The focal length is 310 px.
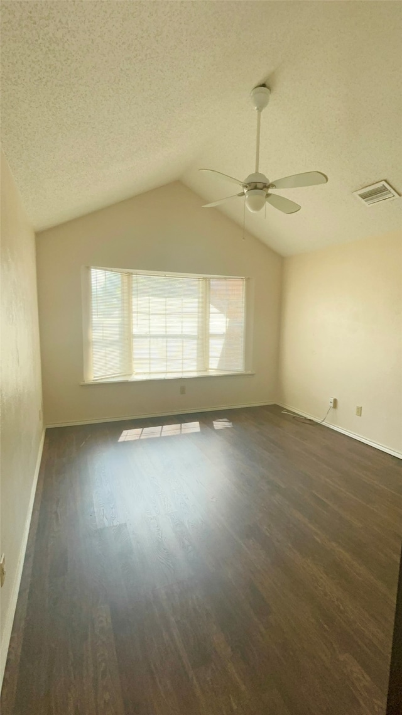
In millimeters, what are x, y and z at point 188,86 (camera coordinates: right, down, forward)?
(-80, -1681, 1938)

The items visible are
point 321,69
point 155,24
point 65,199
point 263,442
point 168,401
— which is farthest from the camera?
point 168,401

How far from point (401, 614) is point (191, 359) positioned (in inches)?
159

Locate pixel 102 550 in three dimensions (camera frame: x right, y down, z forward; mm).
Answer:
(-606, 1192, 1928)

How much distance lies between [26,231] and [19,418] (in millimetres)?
1765

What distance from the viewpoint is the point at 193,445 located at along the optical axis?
3506mm

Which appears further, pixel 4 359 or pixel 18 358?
pixel 18 358

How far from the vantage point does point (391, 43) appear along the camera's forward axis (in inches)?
68.8

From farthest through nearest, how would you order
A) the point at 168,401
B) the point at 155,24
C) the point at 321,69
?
the point at 168,401 > the point at 321,69 > the point at 155,24

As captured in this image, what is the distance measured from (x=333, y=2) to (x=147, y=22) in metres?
1.02

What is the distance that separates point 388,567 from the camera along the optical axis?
182 cm

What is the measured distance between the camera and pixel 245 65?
199cm

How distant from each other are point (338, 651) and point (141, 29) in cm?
284

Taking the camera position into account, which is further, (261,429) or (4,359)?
(261,429)

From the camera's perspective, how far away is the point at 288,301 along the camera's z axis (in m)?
4.89

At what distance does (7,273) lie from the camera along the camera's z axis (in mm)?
1765

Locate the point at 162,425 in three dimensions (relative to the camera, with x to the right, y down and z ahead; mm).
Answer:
(-501, 898, 4117)

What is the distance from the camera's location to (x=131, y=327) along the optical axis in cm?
433

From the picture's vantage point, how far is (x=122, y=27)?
1308 mm

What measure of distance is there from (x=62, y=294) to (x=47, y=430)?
167cm

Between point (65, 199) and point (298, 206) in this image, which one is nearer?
point (298, 206)

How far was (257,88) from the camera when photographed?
7.32 feet

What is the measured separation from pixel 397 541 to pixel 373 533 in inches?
5.5
